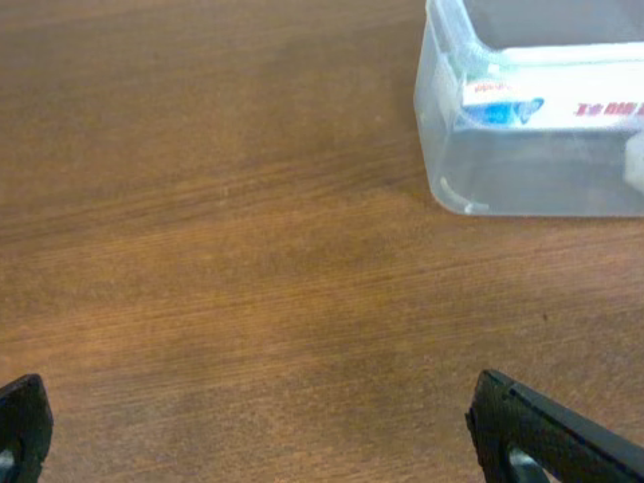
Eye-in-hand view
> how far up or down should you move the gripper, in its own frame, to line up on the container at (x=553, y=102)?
4 cm up
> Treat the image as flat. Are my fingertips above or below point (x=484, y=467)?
above
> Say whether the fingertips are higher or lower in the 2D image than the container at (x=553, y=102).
lower
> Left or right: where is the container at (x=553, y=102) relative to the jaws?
right
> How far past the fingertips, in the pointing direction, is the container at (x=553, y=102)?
18 cm
